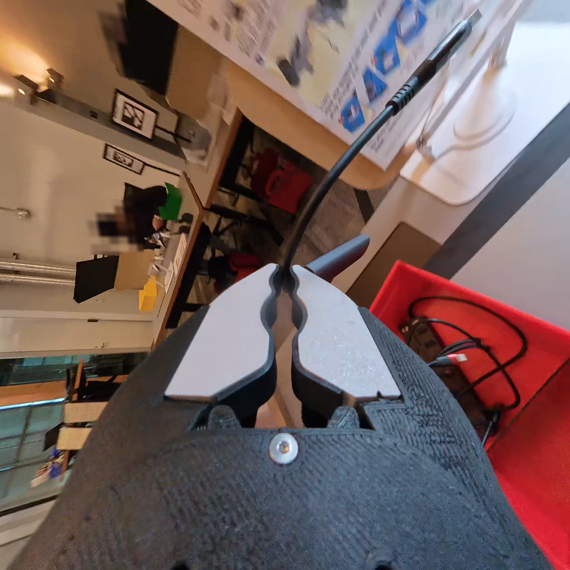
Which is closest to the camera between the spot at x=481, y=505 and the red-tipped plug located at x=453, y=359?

Of the red-tipped plug located at x=453, y=359 and the spot at x=481, y=505, the one nearer the lens is the spot at x=481, y=505.

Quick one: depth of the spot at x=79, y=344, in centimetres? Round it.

The camera sees the spot at x=79, y=344 at a depth of 455 cm.

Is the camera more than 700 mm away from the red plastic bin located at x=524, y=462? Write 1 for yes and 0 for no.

0

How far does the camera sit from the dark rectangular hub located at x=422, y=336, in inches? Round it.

Along the camera's viewing axis, the dark rectangular hub located at x=422, y=336 is 15 in out.

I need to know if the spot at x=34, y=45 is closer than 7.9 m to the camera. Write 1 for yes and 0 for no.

1

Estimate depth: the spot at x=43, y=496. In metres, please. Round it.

The distance between the lens and the spot at x=43, y=496 is 4.04 m.

